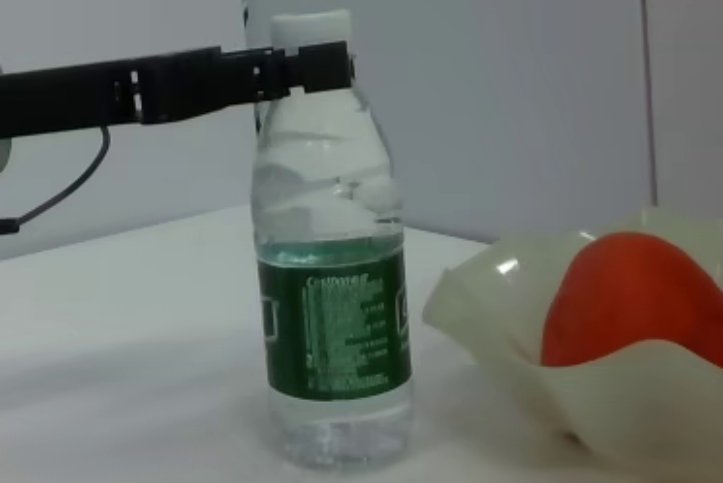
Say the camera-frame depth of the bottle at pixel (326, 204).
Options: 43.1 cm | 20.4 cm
43.1 cm

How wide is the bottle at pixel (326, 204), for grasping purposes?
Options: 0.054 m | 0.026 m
0.054 m

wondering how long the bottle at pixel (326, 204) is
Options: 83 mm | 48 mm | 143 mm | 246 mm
143 mm

